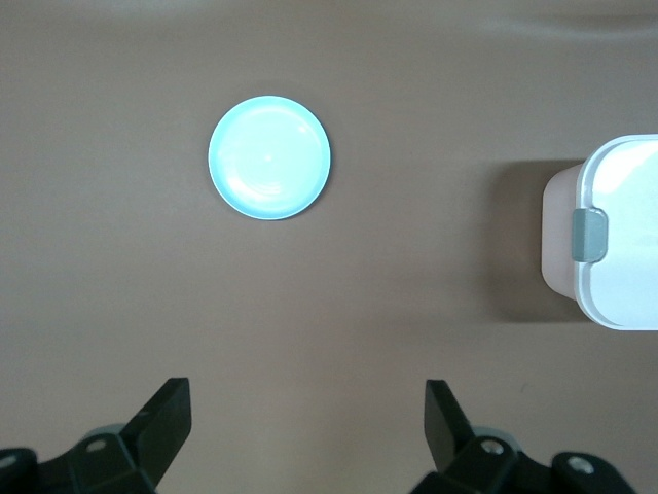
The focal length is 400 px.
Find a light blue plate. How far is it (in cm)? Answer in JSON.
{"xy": [268, 151], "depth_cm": 61.7}
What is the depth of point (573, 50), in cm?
61.2
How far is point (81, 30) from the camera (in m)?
0.607
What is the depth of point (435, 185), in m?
0.625
